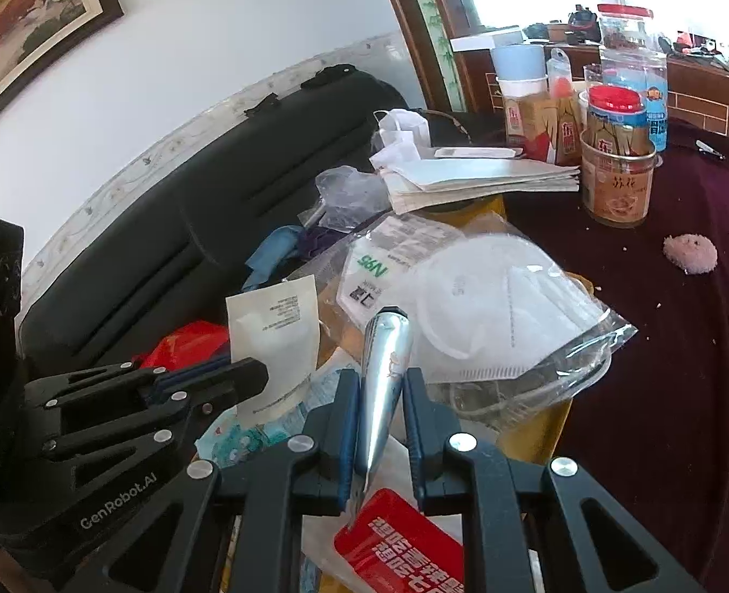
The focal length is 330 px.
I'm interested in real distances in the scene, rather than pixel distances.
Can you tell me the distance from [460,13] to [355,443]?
1.595 metres

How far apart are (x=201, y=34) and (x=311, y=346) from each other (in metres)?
1.405

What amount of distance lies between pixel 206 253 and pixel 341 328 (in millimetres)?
912

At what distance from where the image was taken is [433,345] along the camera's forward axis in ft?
0.572

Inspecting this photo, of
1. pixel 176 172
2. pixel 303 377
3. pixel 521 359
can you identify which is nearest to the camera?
pixel 521 359

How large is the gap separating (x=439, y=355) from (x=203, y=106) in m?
1.352

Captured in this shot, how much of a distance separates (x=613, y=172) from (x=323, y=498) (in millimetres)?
333

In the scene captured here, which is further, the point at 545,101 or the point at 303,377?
the point at 545,101

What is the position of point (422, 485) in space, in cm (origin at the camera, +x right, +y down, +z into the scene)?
(1.4, 4.6, 7.1)

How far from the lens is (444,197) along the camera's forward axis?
278 mm

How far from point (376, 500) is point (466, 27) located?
1598 mm

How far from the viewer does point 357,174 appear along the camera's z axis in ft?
3.101

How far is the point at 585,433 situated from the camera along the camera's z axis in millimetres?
160

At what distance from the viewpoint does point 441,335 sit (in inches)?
6.87

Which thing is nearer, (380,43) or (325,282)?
(325,282)

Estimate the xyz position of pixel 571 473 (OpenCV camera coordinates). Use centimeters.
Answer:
(4.9, 4.3, 6.0)

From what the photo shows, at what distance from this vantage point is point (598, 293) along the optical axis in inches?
8.86

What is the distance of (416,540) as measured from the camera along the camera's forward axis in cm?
11.1

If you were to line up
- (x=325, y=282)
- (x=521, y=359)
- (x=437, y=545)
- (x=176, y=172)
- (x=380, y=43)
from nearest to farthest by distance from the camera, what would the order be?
(x=437, y=545), (x=521, y=359), (x=325, y=282), (x=176, y=172), (x=380, y=43)

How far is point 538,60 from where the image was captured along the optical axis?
11.42 inches

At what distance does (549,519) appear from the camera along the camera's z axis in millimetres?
54

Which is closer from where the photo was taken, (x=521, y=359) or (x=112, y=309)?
(x=521, y=359)

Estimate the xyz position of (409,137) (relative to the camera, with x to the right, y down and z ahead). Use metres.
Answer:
(0.144, -0.531, 1.011)
